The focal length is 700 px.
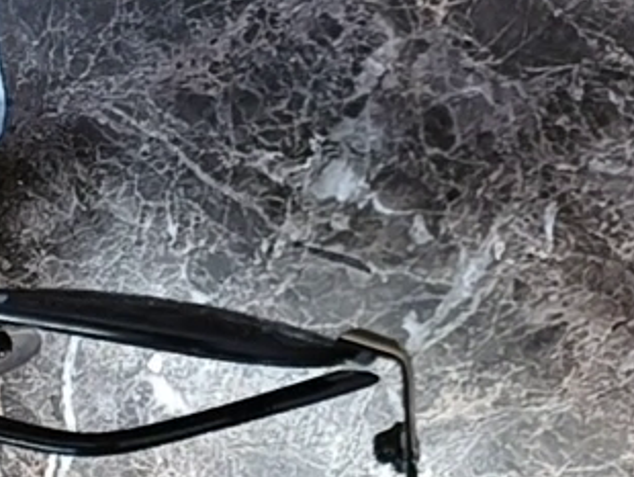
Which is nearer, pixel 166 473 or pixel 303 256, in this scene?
pixel 303 256

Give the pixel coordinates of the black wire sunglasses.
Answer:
[138, 320]

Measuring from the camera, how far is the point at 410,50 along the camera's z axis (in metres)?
0.17

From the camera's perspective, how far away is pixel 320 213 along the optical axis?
176mm

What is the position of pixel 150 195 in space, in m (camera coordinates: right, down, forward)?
(-0.048, -0.012, 0.196)

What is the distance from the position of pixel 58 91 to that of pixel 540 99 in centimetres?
14.7

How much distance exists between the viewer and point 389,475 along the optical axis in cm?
17.1

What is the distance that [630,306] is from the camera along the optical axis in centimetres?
14.6

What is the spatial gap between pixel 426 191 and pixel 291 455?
0.08 meters

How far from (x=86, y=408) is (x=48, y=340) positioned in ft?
0.08

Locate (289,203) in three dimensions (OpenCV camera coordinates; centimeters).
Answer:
(-0.7, -0.9, 17.9)

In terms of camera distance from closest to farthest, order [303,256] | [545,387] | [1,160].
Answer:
[545,387], [303,256], [1,160]

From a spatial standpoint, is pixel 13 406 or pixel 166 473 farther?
pixel 13 406

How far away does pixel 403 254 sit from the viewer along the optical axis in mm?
167

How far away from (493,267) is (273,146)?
0.06 m

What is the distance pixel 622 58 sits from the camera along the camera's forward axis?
0.14 meters

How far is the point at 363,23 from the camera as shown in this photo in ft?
0.56

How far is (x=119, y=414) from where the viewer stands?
0.20m
